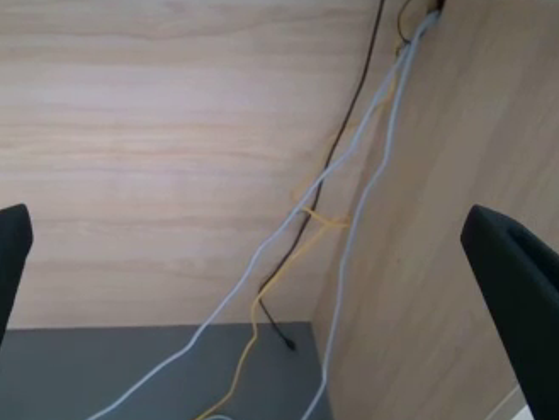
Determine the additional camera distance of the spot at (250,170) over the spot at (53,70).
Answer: 16.3 cm.
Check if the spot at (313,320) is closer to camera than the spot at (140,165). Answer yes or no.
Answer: No.
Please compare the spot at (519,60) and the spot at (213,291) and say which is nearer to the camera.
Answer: The spot at (519,60).
